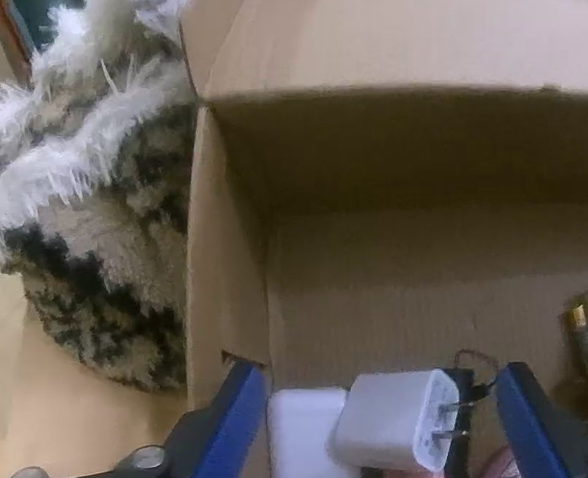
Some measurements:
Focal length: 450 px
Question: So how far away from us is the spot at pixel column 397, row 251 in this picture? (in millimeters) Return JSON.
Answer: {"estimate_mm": 227}

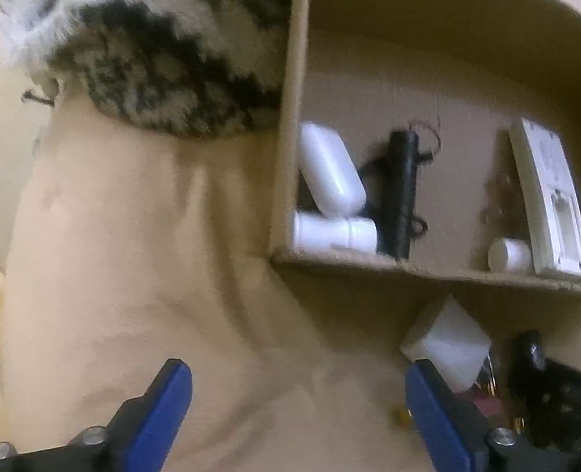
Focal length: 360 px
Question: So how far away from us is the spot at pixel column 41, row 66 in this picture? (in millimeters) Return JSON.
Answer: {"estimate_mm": 223}

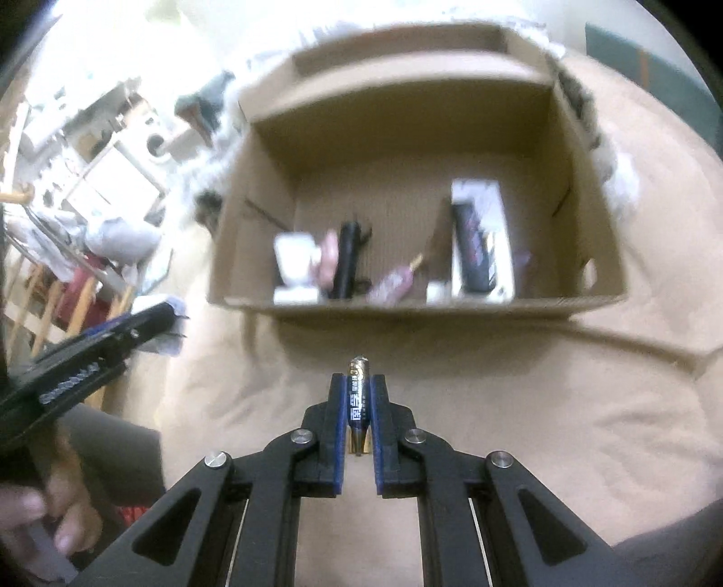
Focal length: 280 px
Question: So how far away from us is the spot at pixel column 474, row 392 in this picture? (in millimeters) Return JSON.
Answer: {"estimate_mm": 194}

